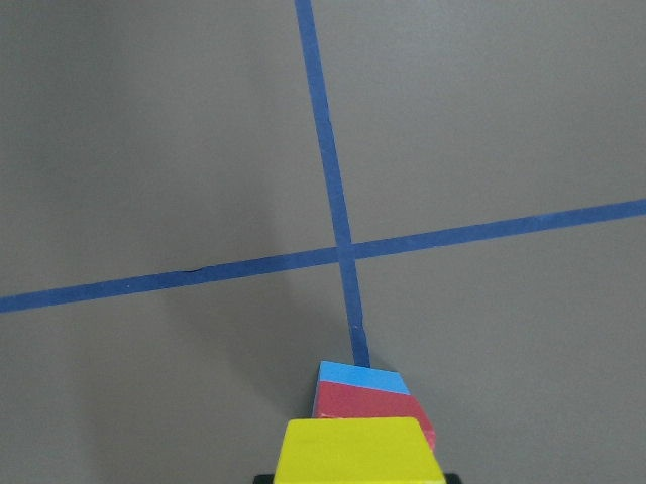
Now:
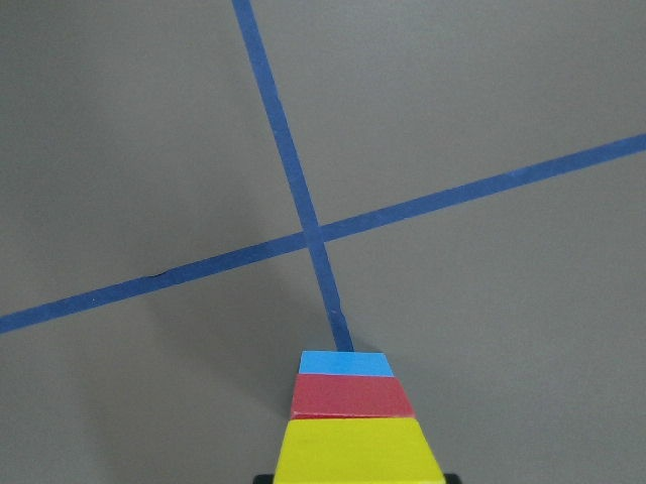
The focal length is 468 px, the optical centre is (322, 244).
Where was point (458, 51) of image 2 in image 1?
[503, 97]
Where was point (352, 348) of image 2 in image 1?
[369, 364]
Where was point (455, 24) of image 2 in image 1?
[503, 72]
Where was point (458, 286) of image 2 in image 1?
[477, 318]
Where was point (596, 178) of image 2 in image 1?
[619, 232]
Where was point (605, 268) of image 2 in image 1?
[618, 318]
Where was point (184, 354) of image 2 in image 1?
[207, 350]
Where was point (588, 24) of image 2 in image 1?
[627, 87]
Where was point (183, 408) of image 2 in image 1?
[199, 402]
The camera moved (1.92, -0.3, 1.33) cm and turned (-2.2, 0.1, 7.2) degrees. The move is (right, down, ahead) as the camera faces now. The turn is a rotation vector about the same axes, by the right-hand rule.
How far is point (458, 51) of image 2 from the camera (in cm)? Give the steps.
Same point in image 1: (503, 97)
Lens distortion: small
With the camera's turn undone = (503, 97) rotated by (2.2, -0.1, -7.2) degrees = (483, 55)
Parallax in x = 483 - 458 = 25 px
Pixels from centre = 483 - 322 = 161 px
Depth = (focal length * move right - pixels from centre * move ahead) / parallax = (468 * 1.92 - 161 * 1.33) / 25 = (898.56 - 214.13) / 25 = 684.43 / 25 = 27.4 cm
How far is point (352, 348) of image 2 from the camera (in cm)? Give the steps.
Same point in image 1: (369, 364)
Lens distortion: small
With the camera's turn undone = (369, 364) rotated by (2.2, -0.1, -7.2) degrees = (381, 338)
Parallax in x = 381 - 352 = 29 px
Pixels from centre = 381 - 322 = 59 px
Depth = (focal length * move right - pixels from centre * move ahead) / parallax = (468 * 1.92 - 59 * 1.33) / 29 = (898.56 - 78.47) / 29 = 820.09 / 29 = 28.3 cm
